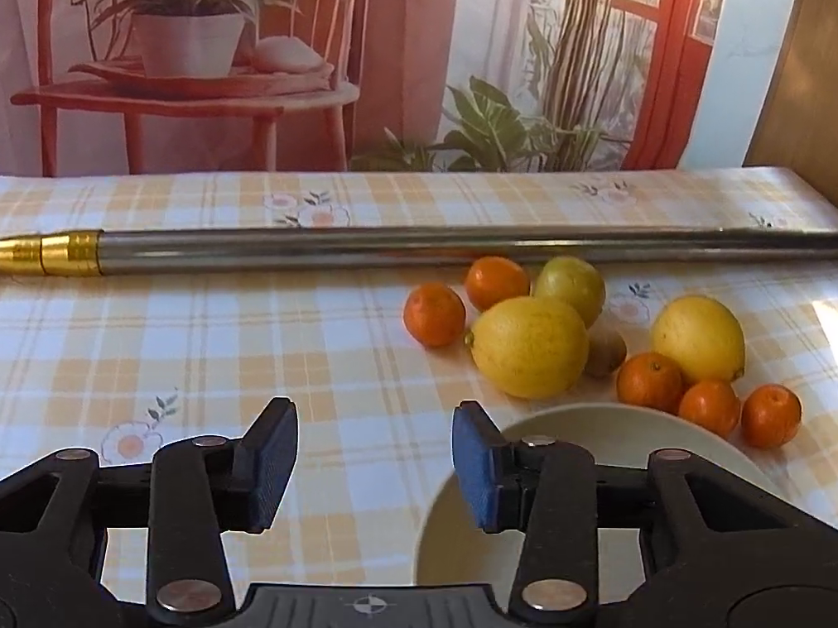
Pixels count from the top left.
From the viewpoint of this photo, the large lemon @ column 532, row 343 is 30.2 cm away.
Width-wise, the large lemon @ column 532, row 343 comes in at 6.2 cm.
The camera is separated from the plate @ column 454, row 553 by 23.6 cm.
